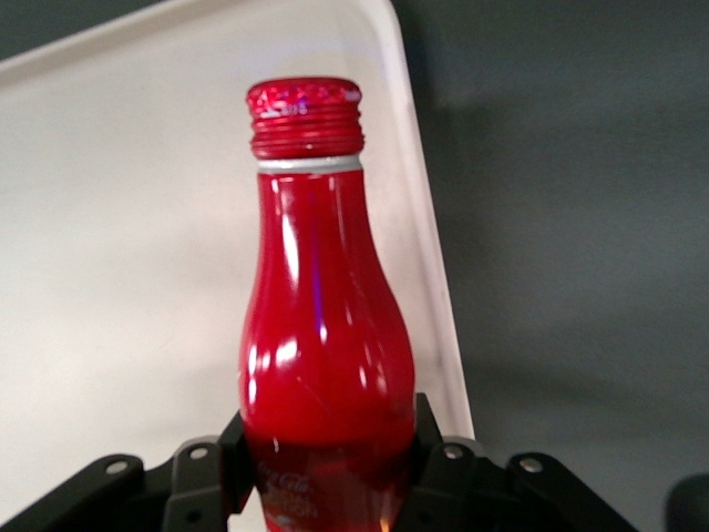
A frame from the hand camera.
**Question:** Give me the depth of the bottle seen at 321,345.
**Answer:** 10.3cm

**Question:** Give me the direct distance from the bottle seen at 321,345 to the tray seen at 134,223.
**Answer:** 13.9cm

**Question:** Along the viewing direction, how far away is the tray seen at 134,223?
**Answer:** 19.6cm

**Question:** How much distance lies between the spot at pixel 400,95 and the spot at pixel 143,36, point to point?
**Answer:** 11.1cm

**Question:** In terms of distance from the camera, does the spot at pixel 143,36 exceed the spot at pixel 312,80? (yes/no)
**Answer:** Yes

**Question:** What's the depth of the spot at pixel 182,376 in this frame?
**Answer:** 20.9cm

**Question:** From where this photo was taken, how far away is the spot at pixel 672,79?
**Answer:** 14.5cm

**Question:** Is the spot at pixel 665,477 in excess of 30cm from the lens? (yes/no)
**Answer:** No

